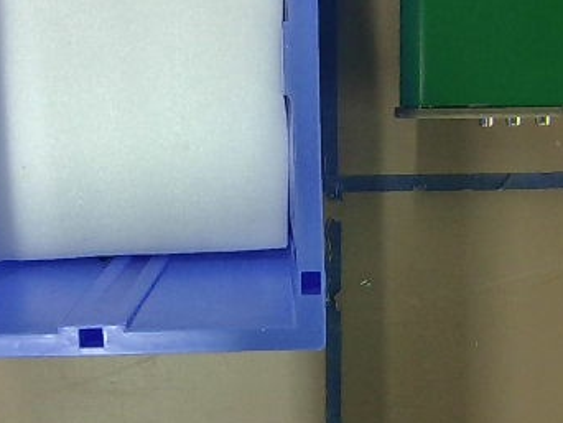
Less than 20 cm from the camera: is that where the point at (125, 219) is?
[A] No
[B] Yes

A

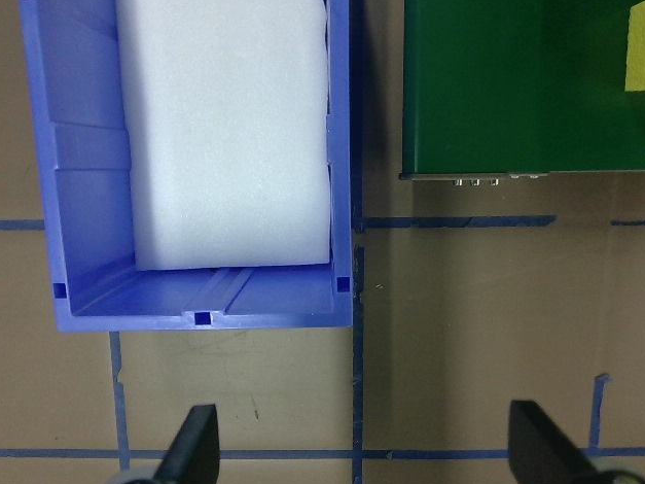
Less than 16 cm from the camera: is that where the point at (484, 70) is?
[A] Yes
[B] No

B

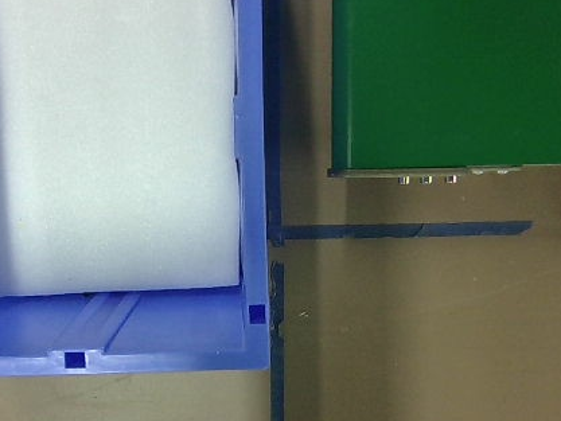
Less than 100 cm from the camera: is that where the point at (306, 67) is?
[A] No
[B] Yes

B

